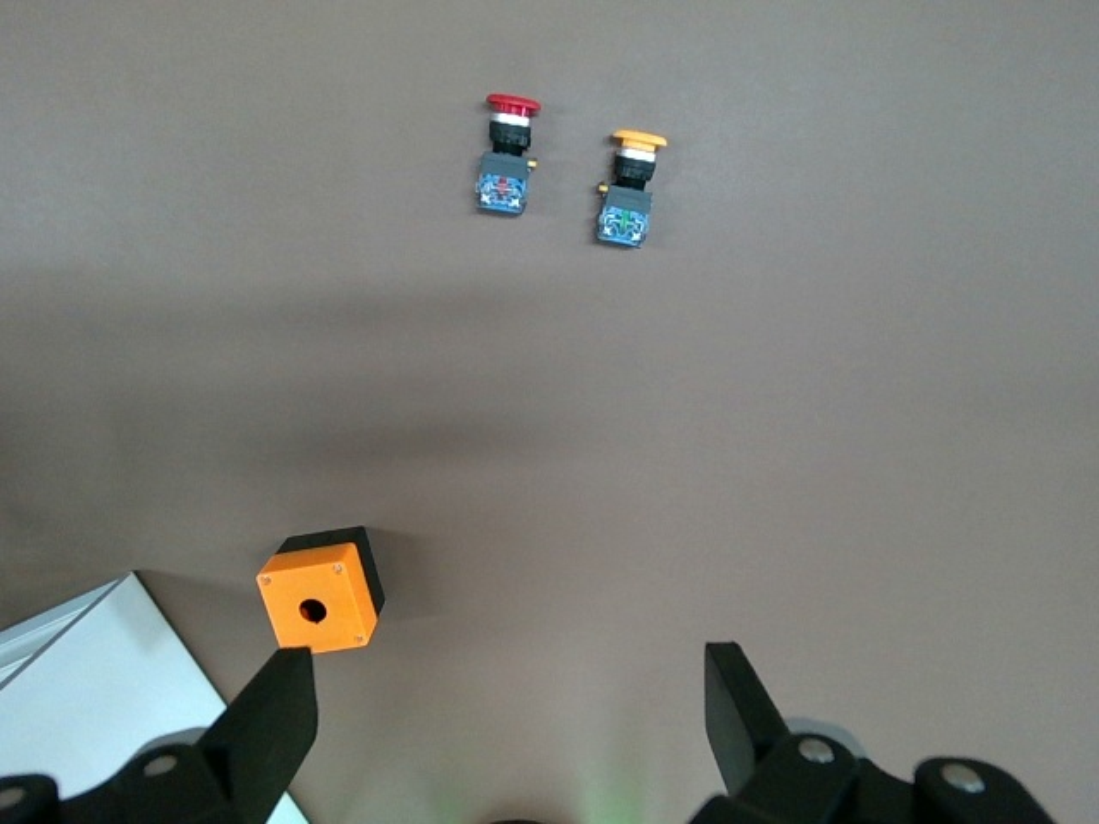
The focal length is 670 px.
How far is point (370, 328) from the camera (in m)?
0.519
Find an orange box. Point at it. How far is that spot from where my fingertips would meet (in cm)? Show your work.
Where the fingertips would meet: pixel (509, 656), depth ~ 16.4 cm
Orange box: pixel (321, 593), depth ~ 51.6 cm
Ahead = object depth - fingertip depth = 51.6 - 16.4 = 35.2 cm
Right of the fingertips ~ -17.0 cm
Down from the fingertips ~ 7.9 cm
Distance = sqrt(ahead**2 + right**2 + down**2) = sqrt(35.2**2 + (-17.0)**2 + 7.9**2) = 39.9 cm
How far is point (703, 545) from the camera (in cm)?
57.6
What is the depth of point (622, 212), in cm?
47.1
